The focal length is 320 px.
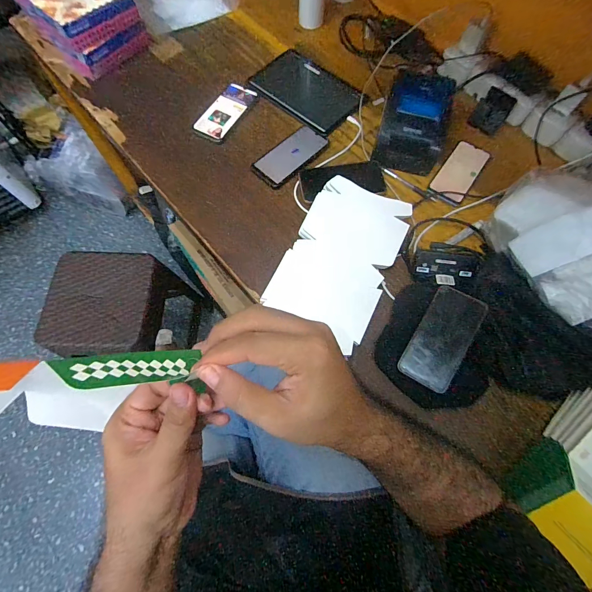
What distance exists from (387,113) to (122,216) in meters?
1.320

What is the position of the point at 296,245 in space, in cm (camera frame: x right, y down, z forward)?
(0.2, -9.2, 58.7)

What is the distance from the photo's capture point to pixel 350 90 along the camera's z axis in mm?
731

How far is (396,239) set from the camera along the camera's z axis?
0.580 metres

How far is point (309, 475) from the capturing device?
0.410 metres

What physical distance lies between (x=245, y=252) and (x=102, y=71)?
57.1 centimetres

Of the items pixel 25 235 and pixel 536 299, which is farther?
pixel 25 235

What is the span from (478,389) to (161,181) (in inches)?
27.07

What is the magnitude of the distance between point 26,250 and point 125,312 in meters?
0.986

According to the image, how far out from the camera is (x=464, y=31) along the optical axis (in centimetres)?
70.2

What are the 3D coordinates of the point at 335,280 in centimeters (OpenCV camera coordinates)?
(7.1, -2.8, 56.4)

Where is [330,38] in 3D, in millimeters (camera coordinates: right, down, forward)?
(85, -638, 792)

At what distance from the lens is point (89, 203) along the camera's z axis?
148.8 cm

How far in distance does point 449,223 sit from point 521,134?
0.291 meters

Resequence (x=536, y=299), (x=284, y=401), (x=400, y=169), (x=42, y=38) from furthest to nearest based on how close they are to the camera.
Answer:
(x=42, y=38)
(x=400, y=169)
(x=536, y=299)
(x=284, y=401)

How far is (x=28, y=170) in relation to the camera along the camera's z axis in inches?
62.37

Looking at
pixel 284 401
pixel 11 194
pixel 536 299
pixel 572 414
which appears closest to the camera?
pixel 284 401

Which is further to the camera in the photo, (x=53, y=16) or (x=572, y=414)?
(x=53, y=16)

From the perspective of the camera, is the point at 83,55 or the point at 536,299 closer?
the point at 536,299

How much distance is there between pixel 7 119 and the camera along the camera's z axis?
52.78 inches

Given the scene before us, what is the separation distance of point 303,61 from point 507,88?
1.504ft

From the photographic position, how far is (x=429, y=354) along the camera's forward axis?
49.9 cm

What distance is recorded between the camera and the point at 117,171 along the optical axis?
1.218 m
